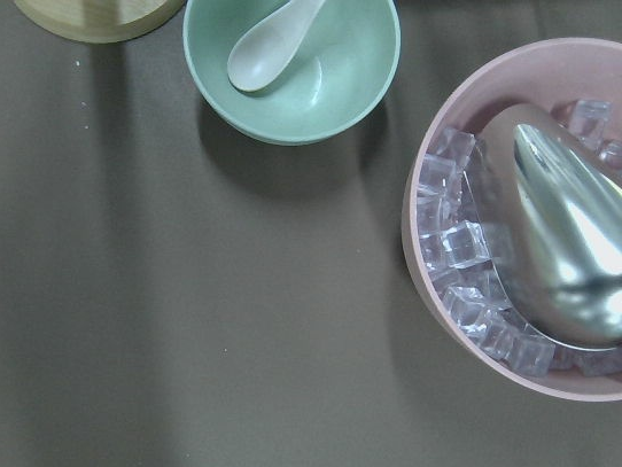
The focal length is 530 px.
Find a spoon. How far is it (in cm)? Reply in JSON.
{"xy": [266, 48], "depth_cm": 36.7}
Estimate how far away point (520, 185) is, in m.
0.310
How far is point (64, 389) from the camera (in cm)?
35.7
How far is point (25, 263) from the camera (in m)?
0.363
